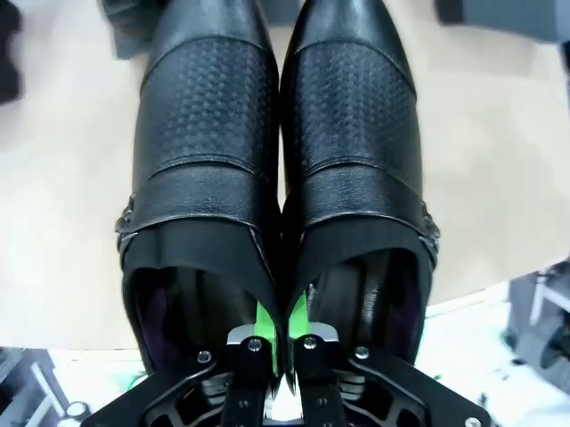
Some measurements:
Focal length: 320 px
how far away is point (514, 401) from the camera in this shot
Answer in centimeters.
37.7
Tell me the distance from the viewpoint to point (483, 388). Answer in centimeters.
44.5
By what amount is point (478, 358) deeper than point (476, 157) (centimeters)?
8.8
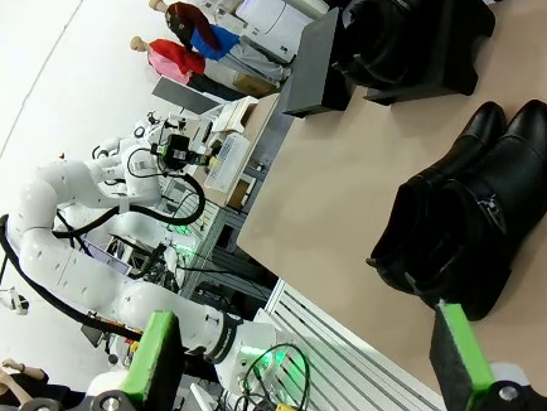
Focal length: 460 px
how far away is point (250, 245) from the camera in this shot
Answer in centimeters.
116.2
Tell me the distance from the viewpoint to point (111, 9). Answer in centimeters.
348.5
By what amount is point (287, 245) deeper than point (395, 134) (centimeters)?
18.0
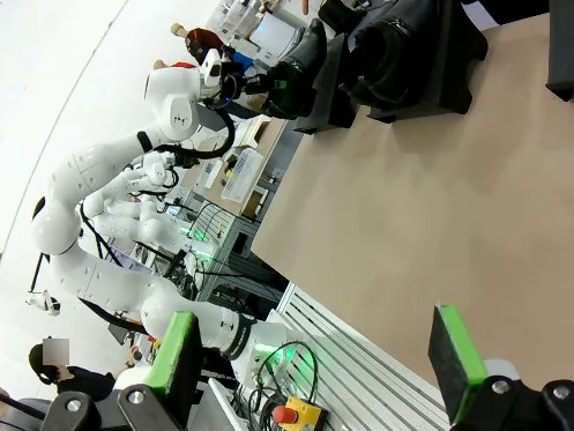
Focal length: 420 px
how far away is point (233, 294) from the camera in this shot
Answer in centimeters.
253.0
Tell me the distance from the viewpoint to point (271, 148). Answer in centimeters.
218.3
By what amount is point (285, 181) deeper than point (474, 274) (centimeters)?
74.9
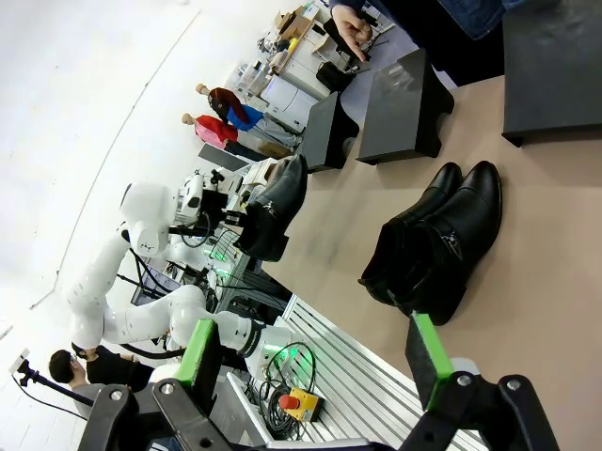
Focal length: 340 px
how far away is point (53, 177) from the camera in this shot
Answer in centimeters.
305.7
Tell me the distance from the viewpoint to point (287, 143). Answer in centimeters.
447.8
